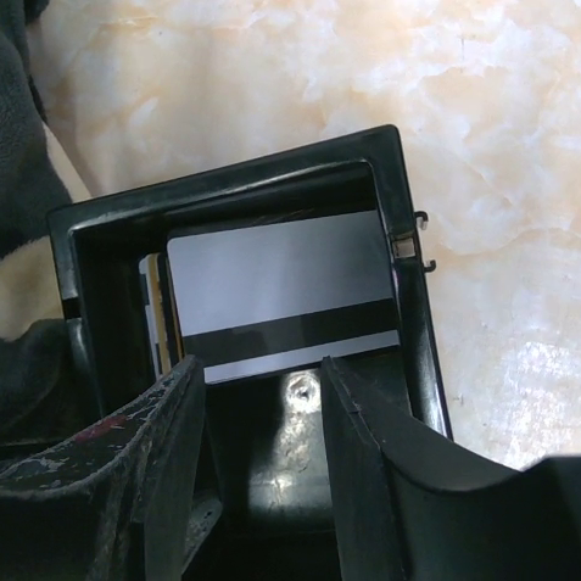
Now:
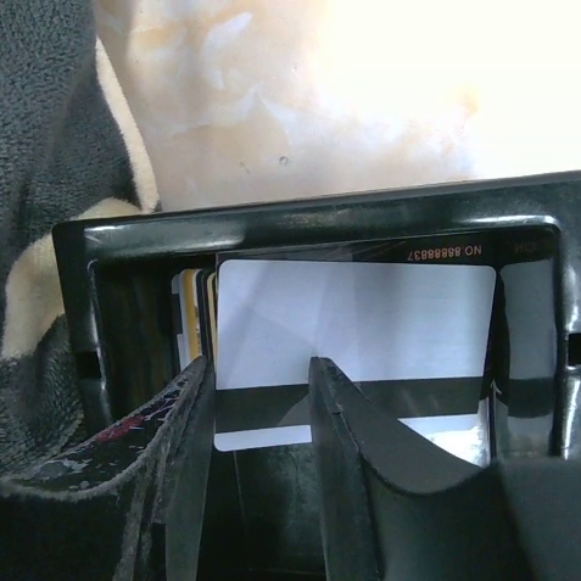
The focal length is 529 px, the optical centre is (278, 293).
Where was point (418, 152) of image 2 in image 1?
hidden
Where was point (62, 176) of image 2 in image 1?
[20, 213]
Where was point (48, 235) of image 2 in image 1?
[13, 254]
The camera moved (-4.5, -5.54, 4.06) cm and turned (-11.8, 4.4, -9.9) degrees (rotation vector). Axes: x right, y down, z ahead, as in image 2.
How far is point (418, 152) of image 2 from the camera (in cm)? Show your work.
In image 1: hidden, so can't triangulate
Depth by eye ≈ 17.7 cm
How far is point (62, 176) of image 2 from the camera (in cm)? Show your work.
In image 1: (20, 213)
Lens distortion: small
Without the rotation = (20, 213) rotated by (11.8, -4.4, 9.9) degrees = (-22, 37)
Parallax in y = 37 - 176 = -139 px
Pixels from centre = 37 - 293 = -256 px
Depth = (focal length × move down - pixels from centre × move ahead) / parallax = (529 × (-5.54) - (-256) × 4.06) / (-139) = (-2930.66 - (-1039.36)) / (-139) = -1891.3 / (-139) = 13.6 cm
